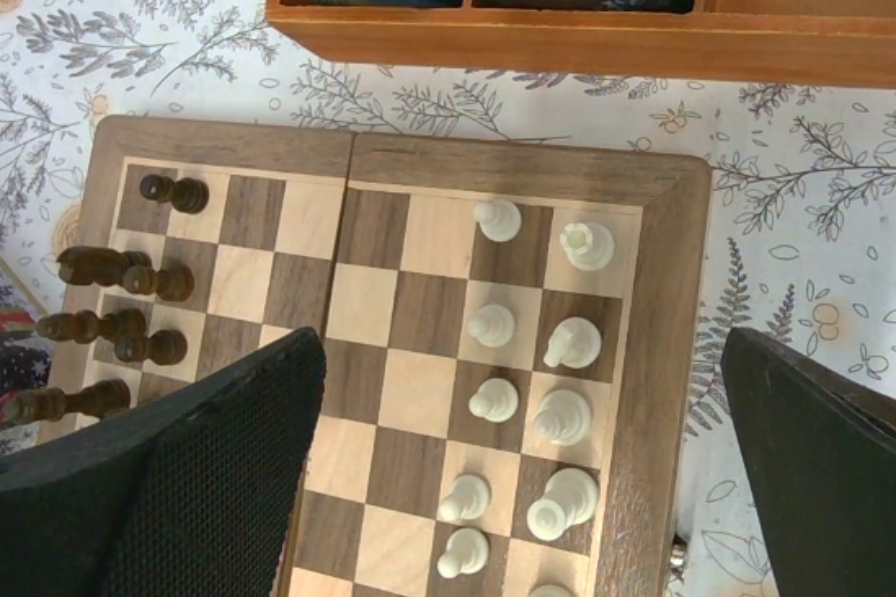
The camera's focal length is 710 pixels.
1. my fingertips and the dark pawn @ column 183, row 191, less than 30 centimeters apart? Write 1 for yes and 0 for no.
1
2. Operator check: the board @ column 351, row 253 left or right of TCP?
left
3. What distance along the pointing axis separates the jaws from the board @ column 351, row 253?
about 10 centimeters
